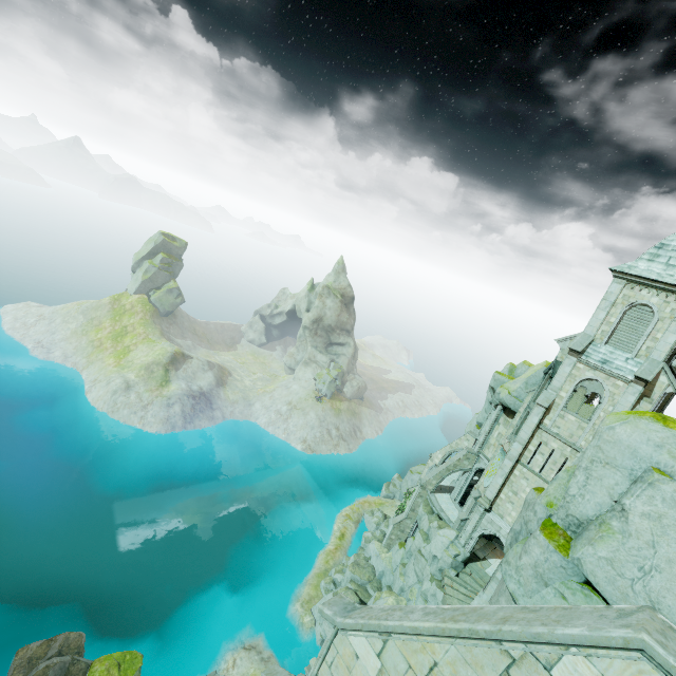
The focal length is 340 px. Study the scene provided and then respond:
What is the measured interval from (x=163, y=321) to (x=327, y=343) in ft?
120

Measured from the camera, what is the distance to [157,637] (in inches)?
1302

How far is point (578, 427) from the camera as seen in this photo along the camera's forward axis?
25.0m

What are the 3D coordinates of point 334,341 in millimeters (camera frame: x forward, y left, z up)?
(79688, 872, -872)

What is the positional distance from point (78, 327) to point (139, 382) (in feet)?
72.8

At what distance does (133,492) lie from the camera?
47531 mm

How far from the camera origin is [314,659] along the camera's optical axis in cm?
2211

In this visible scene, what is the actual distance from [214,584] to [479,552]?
2984cm

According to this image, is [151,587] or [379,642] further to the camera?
[151,587]

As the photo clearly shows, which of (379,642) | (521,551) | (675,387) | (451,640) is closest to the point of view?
(451,640)

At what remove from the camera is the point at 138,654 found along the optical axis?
88.2 ft

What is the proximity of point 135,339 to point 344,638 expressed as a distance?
70.7 m

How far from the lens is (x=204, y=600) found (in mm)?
36125

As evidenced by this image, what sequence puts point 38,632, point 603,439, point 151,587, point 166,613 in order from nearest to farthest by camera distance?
point 603,439, point 38,632, point 166,613, point 151,587

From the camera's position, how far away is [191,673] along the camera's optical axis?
29422mm

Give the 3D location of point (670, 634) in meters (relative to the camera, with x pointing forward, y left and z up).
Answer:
(4.75, -4.66, -4.16)

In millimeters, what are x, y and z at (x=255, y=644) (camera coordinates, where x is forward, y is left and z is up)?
(32344, 7934, -29362)

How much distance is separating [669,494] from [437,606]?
19.5 feet

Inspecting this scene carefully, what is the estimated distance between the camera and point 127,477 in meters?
48.4

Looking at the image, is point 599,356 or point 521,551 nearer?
point 521,551

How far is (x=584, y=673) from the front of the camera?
5.06 m

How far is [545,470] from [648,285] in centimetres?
1513

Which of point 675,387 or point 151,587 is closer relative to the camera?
point 675,387
